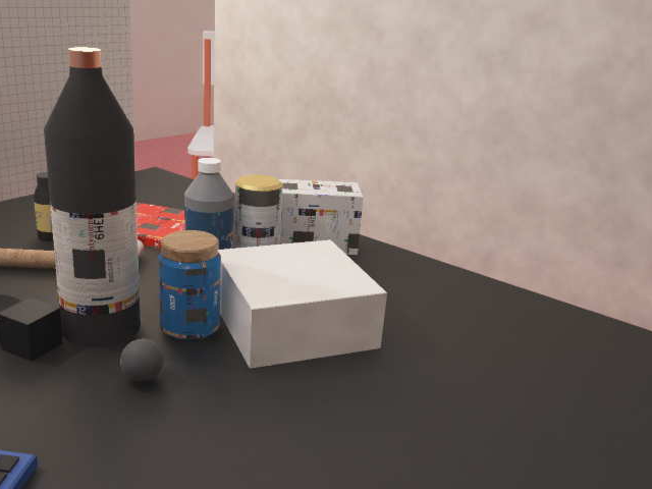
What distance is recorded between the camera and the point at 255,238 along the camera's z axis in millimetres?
918

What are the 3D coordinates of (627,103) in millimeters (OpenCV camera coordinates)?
(431, -202, 973)

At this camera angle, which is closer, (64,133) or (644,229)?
(64,133)

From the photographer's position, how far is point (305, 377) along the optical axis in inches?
27.50

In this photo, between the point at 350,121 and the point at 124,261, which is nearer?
the point at 124,261

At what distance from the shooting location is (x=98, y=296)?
2.288ft

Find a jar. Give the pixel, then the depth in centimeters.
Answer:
(189, 284), 71.3 centimeters

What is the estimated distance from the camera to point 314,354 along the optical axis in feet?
2.396

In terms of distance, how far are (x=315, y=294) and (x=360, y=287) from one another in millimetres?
56

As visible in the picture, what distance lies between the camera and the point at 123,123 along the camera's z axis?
0.661 metres

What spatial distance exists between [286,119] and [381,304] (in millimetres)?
711

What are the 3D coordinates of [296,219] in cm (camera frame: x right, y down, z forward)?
(-4.3, -3.7, 98.4)

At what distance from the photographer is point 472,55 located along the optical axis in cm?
109.0

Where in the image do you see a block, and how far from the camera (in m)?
(30, 328), 0.671 m

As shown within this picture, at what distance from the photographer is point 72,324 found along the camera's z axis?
712 millimetres

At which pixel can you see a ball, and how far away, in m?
(142,360), 0.644 m

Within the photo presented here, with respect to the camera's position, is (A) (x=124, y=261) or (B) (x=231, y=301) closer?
(A) (x=124, y=261)

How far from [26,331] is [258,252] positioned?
278mm

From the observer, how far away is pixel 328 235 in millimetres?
998

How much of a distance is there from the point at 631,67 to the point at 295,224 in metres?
0.524
